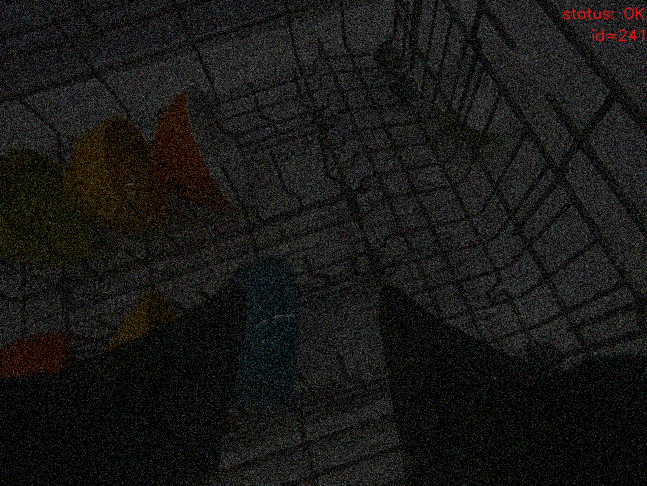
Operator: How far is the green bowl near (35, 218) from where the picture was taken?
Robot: 388 millimetres
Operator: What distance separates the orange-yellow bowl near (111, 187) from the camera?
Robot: 322 millimetres
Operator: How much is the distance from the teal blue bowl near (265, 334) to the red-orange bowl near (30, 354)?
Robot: 167 millimetres
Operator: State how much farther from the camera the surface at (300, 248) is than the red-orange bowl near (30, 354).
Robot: 133 millimetres
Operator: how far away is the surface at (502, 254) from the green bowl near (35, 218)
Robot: 463 millimetres
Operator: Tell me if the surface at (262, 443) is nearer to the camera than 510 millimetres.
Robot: yes
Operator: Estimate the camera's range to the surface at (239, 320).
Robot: 141 millimetres
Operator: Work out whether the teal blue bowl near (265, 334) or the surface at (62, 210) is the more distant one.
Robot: the surface at (62, 210)
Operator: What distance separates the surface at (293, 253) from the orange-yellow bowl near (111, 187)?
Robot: 173 millimetres
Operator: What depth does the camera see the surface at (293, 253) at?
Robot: 404 millimetres
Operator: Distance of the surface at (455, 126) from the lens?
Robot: 383 millimetres
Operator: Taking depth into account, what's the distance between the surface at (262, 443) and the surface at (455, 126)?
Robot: 342 millimetres
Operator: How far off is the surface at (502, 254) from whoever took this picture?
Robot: 389 millimetres
